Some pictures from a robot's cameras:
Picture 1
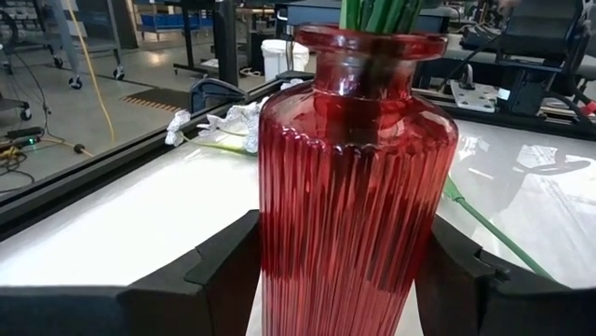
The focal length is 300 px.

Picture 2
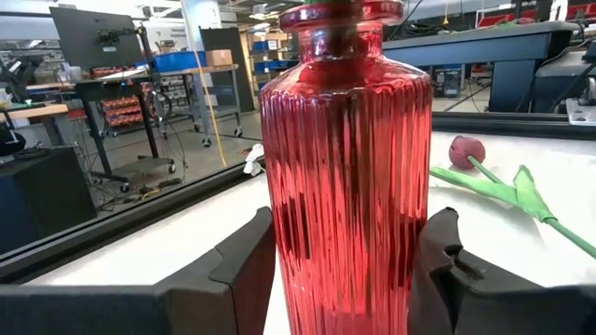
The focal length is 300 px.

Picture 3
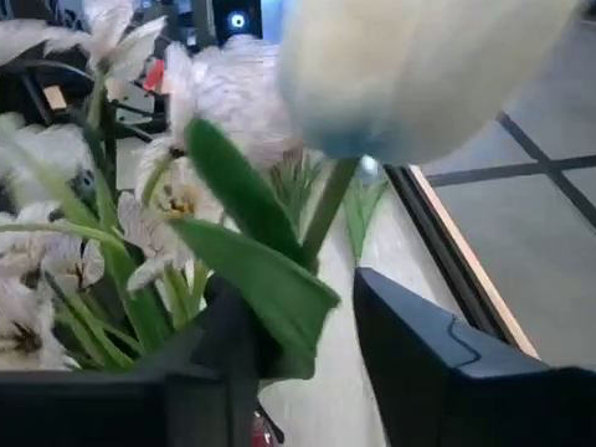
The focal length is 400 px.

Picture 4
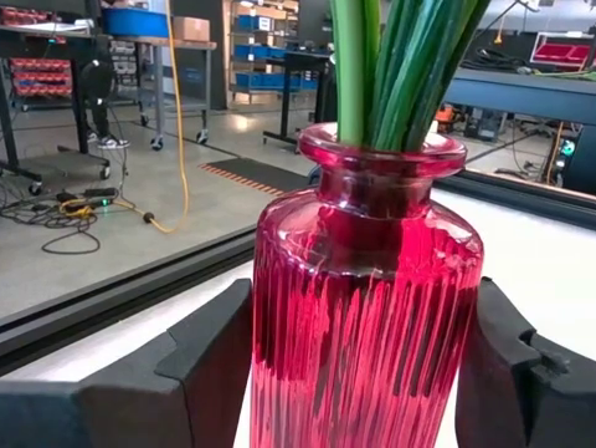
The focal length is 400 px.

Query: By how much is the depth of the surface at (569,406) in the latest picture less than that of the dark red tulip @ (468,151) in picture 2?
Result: 9.5 in
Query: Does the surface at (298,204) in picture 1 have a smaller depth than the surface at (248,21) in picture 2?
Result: yes
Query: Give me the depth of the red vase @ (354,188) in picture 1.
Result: 2.8 in
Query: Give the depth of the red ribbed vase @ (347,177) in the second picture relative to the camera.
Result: 3.0 in
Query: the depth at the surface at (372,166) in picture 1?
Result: 2.7 in
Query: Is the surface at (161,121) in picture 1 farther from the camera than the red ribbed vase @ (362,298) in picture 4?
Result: yes
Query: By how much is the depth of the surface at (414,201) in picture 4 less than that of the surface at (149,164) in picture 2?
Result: 113.3 in
